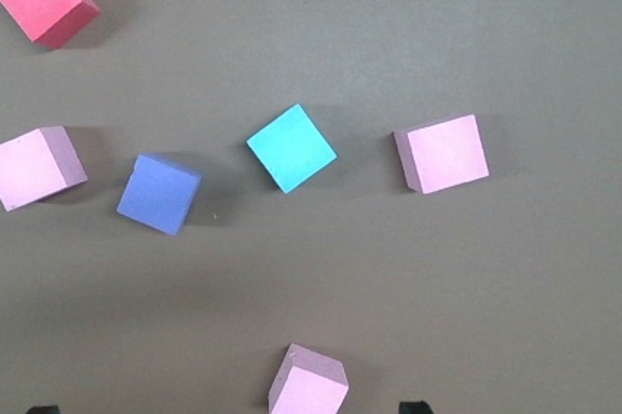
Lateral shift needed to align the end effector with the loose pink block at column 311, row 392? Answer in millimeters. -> Around 55 millimeters right.
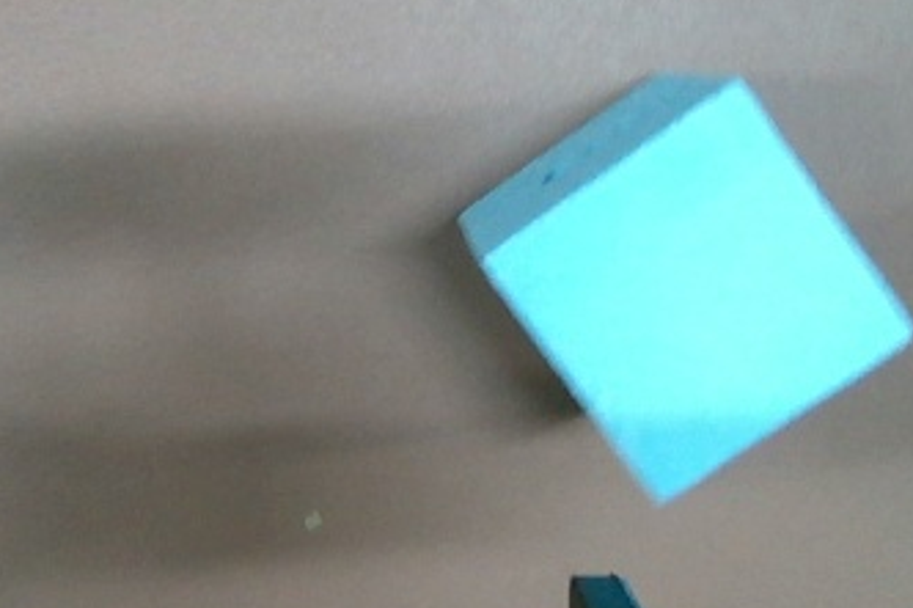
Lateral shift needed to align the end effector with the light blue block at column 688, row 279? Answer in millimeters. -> Around 80 millimeters right.
